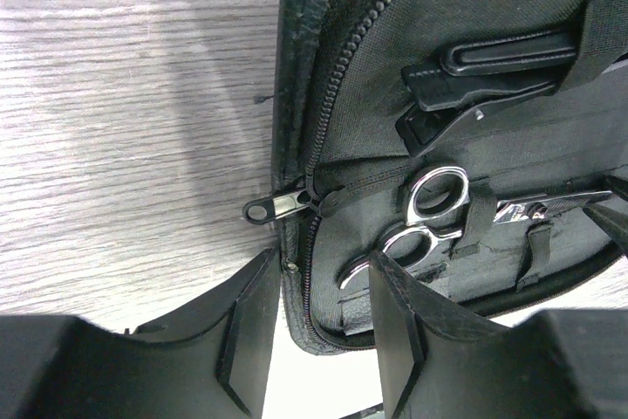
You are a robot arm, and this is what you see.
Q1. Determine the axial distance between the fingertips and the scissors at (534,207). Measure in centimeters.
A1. 3.4

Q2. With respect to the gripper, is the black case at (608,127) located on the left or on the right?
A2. right

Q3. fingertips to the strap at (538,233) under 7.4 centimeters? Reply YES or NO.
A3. NO

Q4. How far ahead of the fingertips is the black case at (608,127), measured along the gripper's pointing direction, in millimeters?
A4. 56

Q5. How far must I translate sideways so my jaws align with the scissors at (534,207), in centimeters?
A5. 10.1 right

